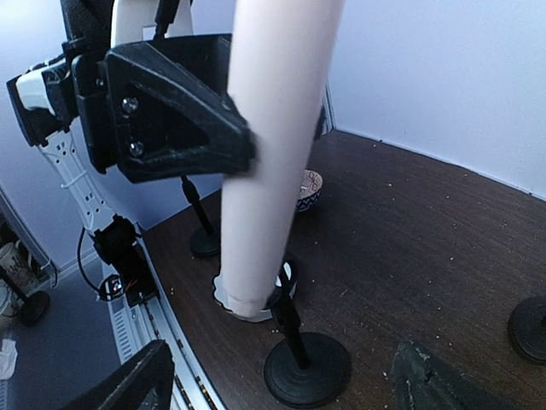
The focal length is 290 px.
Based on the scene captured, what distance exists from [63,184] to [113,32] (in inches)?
15.95

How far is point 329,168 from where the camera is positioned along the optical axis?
0.754 metres

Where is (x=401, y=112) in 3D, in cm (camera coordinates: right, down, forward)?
(34.9, -25.4, 73.8)

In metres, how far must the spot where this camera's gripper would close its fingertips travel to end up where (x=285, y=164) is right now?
0.068

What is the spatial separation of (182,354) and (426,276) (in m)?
0.407

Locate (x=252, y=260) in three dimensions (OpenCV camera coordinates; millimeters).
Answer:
(-11, 26, 127)

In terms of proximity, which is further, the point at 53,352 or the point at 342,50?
the point at 342,50

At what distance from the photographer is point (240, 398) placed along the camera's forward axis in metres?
0.324

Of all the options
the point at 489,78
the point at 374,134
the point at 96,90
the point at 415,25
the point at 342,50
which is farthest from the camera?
the point at 374,134

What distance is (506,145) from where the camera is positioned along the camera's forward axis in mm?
509

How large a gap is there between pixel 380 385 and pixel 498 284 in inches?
9.73

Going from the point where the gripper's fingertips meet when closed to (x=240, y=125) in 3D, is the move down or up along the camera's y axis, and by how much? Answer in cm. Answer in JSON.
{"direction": "up", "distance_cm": 7.8}

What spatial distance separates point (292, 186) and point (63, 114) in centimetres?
24.0

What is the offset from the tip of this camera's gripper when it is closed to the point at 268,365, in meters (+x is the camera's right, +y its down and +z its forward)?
(-0.014, 0.163, 0.255)

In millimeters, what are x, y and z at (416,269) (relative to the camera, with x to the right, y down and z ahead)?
(229, 109, 430)

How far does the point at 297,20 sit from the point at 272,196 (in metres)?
0.061

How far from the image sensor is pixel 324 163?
2.580 ft

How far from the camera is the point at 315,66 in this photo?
8.0 centimetres

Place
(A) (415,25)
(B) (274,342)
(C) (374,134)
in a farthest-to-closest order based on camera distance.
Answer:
(C) (374,134) > (A) (415,25) > (B) (274,342)

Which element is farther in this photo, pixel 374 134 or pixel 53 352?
pixel 374 134

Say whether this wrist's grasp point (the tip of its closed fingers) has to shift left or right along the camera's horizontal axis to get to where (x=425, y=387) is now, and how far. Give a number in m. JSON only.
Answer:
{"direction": "right", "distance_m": 0.043}

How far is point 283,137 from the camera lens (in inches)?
3.61

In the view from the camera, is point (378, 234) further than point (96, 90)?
Yes

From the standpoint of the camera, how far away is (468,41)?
0.472 meters

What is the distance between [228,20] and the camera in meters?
0.684

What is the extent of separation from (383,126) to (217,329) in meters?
0.716

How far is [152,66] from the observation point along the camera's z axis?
0.310ft
